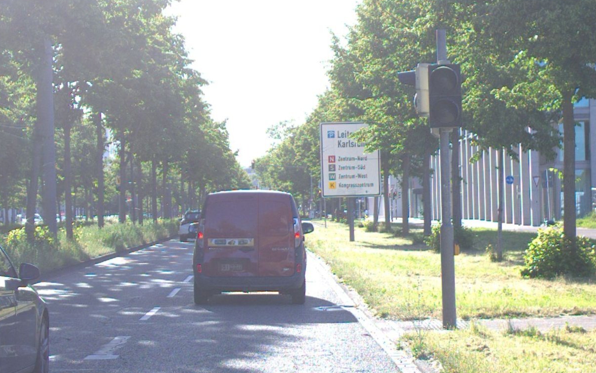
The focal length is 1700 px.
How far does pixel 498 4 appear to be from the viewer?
3143cm

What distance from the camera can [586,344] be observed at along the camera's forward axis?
17511 mm

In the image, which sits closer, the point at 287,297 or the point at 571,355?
the point at 571,355

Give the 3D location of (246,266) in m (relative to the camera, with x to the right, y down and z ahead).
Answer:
(-0.77, 1.18, 25.27)

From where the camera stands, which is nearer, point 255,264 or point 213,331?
point 213,331

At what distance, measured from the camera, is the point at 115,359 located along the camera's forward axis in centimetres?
1746

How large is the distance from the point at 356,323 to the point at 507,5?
394 inches

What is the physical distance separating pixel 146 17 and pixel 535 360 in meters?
29.6

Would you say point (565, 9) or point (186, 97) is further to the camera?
point (186, 97)

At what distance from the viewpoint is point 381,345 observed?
62.7 ft

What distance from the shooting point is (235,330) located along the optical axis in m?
21.8

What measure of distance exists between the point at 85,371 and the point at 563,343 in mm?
4864

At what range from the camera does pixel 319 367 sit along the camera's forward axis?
1640 centimetres

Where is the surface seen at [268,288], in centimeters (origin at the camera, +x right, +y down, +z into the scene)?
(-44, 151, 2527)

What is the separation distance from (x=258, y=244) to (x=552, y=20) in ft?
25.7

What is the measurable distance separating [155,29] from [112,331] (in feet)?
74.0

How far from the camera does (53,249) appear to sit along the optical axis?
137 feet

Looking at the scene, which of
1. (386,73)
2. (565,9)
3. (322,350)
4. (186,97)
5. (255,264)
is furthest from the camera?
(186,97)

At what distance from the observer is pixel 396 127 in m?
61.4

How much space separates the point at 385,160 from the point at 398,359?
51151mm

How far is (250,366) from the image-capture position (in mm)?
16584

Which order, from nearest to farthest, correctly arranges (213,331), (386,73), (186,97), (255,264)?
(213,331) < (255,264) < (386,73) < (186,97)

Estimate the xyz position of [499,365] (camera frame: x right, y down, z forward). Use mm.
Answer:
(1760, 1549, 14792)
